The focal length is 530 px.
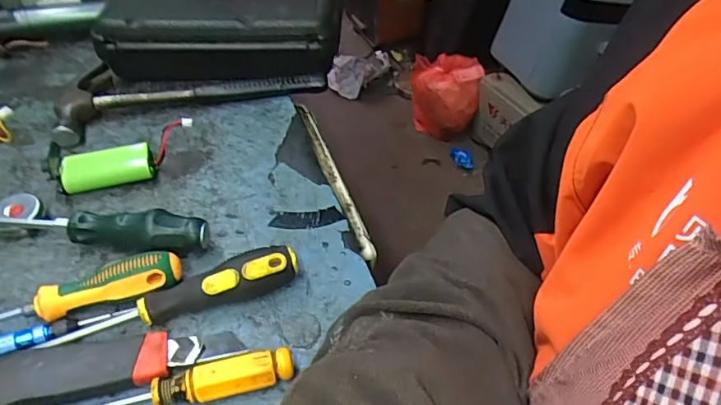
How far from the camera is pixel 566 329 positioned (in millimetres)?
242

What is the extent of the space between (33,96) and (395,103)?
4.845 ft

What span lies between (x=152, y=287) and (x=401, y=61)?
6.429 feet

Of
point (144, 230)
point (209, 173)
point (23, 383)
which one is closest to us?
point (23, 383)

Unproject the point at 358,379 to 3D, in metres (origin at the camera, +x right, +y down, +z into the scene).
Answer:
(-0.001, 0.072, 0.215)

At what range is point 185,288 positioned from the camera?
33.7cm

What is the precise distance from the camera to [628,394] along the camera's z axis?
0.174 meters

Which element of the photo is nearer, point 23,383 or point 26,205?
point 23,383

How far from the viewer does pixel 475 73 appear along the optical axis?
166.2 centimetres

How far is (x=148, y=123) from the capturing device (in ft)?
1.643

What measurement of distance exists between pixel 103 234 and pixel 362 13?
1.990 meters

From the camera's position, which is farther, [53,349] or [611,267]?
[53,349]

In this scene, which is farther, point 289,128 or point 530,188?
point 289,128

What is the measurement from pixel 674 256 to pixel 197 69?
1.567 feet

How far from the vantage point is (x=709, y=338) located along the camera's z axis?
154 millimetres

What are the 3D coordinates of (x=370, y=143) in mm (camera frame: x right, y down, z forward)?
(33, -187, 1684)

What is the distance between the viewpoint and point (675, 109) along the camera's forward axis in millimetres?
188

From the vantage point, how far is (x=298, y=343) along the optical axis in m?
0.335

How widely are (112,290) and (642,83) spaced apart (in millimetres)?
314

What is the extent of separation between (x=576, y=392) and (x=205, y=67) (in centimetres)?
45.8

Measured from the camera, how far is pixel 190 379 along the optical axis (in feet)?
0.983

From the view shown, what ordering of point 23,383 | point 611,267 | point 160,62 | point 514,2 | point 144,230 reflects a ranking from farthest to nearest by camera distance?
point 514,2
point 160,62
point 144,230
point 23,383
point 611,267

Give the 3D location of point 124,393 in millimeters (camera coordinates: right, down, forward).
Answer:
(-137, 110, 307)
